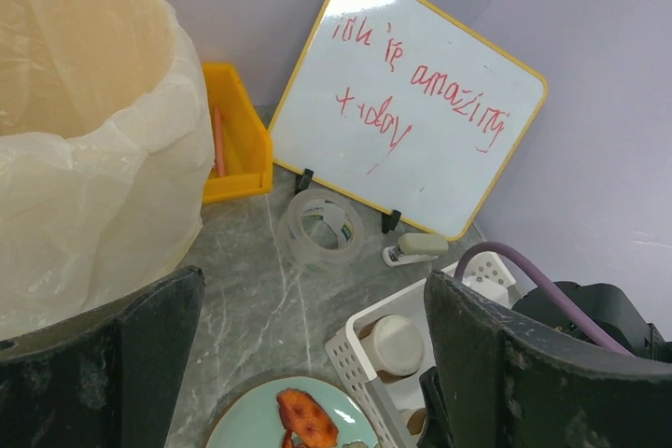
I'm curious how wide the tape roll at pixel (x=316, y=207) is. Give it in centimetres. 10.7cm
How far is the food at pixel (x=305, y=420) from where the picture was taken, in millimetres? 408mm
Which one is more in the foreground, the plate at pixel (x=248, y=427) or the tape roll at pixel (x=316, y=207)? the plate
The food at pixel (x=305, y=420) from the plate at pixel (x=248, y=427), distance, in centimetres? 5.7cm
